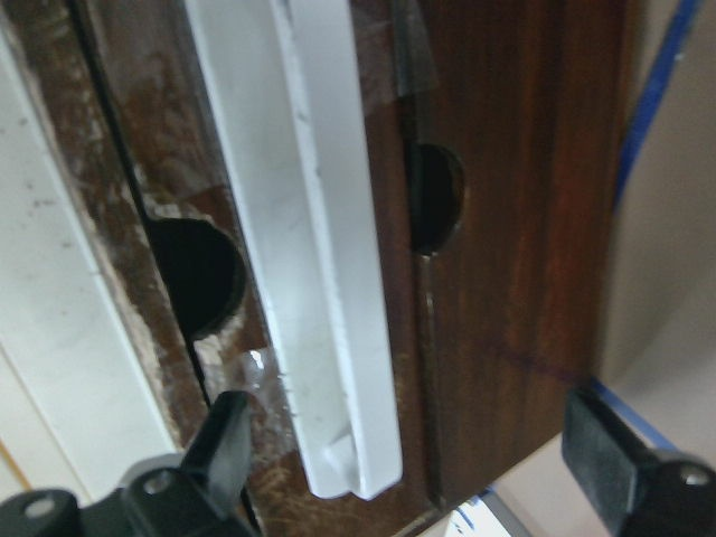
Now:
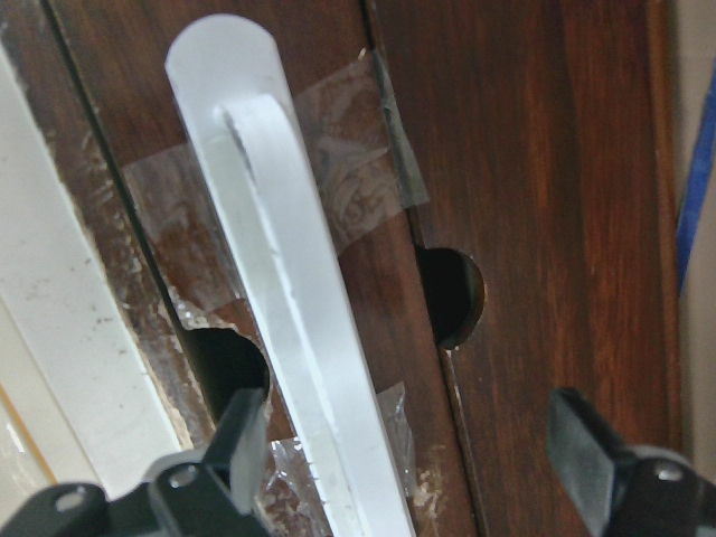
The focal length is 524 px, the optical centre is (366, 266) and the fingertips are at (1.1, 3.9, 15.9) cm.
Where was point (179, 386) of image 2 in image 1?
[142, 288]
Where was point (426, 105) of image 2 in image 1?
out of view
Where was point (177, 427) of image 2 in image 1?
[136, 337]
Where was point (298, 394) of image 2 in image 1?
[279, 299]
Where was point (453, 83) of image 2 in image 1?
out of view
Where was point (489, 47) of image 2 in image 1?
out of view
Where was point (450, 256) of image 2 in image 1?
[433, 156]
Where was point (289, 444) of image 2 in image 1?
[262, 355]
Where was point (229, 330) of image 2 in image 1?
[204, 222]
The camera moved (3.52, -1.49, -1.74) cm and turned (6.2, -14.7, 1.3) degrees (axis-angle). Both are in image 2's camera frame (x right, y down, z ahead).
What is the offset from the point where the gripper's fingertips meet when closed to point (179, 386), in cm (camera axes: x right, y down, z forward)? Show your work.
In image 1: (142, 288)
Lens distortion: small
Corrected for the turn = (142, 288) rotated by (-6.2, 14.7, -1.3) degrees = (288, 345)
Parallax in x = 288 - 179 = 109 px
Pixels from centre = 288 - 366 = -78 px
Depth = (focal length · move right - pixels from centre · move ahead) / parallax = (524 · 3.52 - (-78) · (-1.74)) / 109 = (1844.48 - 135.72) / 109 = 1708.76 / 109 = 15.7 cm
Right of the camera = (x - centre x) · depth / focal length = (179 - 366) · 15.7 / 524 = -5.6 cm
Down from the camera = (y - centre y) · depth / focal length = (386 - 266) · 15.7 / 524 = 3.6 cm
Offset = (right, down, depth) - fingertips = (-5.6, 3.6, 15.7) - (1.1, 3.9, 15.9) = (-6.7, -0.3, -0.2) cm
Between the fingers? no
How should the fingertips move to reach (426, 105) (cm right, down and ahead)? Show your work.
In image 1: out of view, so can't triangulate
Depth ≈ 15.4 cm
Right of the camera = (x - centre x) · depth / focal length = (426 - 366) · 15.4 / 524 = 1.8 cm
Down from the camera = (y - centre y) · depth / focal length = (105 - 266) · 15.4 / 524 = -4.7 cm
Offset = (right, down, depth) - fingertips = (1.8, -4.7, 15.4) - (1.1, 3.9, 15.9) = (0.7, -8.6, -0.5) cm
Between the fingers? no
